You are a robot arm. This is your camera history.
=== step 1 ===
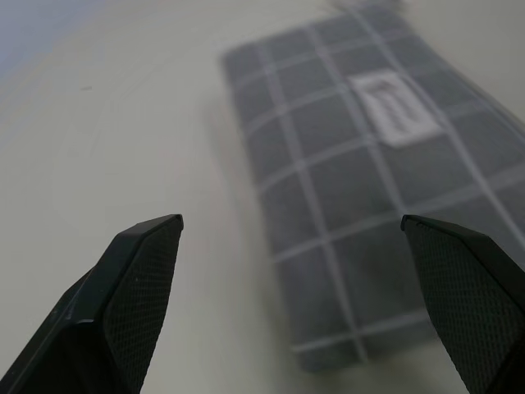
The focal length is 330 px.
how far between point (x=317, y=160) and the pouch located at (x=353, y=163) about 1.7cm
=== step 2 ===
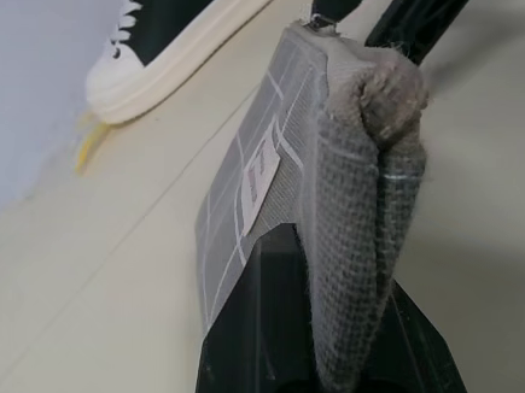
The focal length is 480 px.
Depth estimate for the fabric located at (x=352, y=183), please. about 5.8cm
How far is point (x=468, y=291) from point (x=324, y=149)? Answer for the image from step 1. about 9.7cm
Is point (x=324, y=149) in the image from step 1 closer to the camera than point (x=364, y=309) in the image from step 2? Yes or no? no
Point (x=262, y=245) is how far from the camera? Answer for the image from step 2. about 8.0cm
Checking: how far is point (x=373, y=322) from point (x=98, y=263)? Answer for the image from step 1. about 9.4cm
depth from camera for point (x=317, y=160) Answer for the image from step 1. about 15.5cm
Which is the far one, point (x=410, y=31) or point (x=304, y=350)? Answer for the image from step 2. point (x=410, y=31)
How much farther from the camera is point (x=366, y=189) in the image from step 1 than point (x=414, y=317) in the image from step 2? 7.0cm
